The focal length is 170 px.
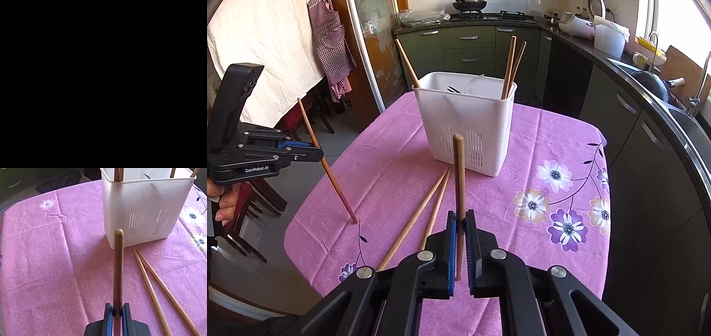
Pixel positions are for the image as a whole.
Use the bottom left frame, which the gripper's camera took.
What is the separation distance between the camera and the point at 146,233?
32.3 centimetres

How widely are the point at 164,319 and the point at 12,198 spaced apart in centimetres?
184.1

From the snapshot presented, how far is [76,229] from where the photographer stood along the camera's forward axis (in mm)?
377

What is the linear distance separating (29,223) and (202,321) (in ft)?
1.418

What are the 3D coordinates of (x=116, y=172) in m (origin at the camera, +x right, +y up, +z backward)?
(0.015, 0.098, -0.197)

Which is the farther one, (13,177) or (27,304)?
(13,177)

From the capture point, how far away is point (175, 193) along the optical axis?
0.246 metres

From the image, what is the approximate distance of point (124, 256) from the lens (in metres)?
0.335

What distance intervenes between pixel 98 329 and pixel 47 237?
31.0 cm

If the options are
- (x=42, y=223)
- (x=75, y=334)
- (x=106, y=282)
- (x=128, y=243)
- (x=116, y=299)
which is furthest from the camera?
(x=42, y=223)

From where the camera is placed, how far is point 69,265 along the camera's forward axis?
12.82 inches

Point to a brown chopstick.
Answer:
(118, 273)

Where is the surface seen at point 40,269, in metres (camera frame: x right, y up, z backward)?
(-0.124, -0.032, -0.322)

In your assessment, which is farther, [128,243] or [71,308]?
[128,243]

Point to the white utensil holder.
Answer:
(143, 206)

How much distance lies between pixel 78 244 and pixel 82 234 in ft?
0.092

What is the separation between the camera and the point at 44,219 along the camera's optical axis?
0.401 metres

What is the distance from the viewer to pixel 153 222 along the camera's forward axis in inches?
11.76

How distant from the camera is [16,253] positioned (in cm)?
34.7
